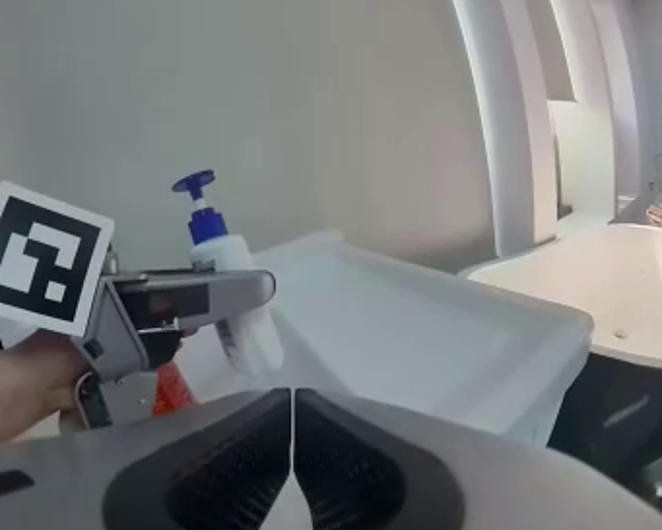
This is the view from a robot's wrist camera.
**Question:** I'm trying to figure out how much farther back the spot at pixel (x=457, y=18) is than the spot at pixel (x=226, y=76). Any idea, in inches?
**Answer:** About 10.5 in.

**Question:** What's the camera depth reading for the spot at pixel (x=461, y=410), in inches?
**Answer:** About 8.3 in.

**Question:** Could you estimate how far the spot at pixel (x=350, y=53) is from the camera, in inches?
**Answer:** About 27.4 in.

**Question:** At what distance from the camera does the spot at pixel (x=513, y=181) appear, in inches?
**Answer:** About 39.6 in.

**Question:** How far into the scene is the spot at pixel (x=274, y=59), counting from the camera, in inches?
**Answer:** About 24.1 in.

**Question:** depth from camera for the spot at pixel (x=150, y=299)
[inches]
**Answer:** About 5.9 in.

